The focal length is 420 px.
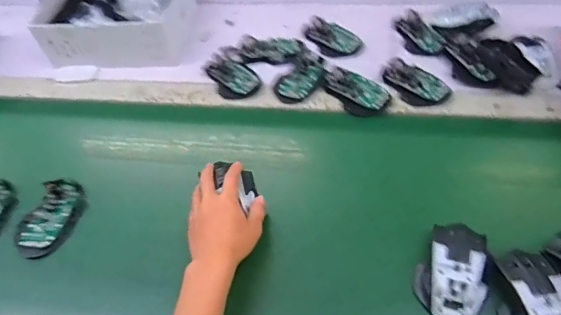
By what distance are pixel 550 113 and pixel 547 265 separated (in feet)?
0.879

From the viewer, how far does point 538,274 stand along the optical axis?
0.425 metres

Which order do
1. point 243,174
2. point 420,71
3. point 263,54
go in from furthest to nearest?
point 263,54 > point 420,71 > point 243,174

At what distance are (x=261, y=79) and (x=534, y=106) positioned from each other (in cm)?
41.8

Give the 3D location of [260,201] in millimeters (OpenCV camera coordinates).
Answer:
(-25, 56, 523)

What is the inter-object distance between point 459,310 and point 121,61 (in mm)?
670

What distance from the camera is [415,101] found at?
65.4 cm

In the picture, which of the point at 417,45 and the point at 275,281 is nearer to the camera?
the point at 275,281

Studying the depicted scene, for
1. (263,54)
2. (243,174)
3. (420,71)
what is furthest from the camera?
(263,54)

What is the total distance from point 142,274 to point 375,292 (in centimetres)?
35.5

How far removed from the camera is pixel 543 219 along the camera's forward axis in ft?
1.857

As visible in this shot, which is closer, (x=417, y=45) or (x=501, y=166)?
(x=501, y=166)

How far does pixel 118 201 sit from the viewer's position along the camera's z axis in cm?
63.2

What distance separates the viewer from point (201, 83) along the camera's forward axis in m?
0.729

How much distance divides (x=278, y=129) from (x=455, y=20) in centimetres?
37.5

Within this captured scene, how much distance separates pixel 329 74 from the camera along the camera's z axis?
68.4cm

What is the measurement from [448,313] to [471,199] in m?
0.231

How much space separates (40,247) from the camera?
0.540m

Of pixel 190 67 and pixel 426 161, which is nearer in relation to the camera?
pixel 426 161

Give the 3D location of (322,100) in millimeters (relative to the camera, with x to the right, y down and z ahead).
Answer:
(67, -88, 676)

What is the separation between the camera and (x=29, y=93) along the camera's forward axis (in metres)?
0.773

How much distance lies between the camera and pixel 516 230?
23.02 inches

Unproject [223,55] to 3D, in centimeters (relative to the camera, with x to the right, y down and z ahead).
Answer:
(-9.9, -17.7, 75.8)
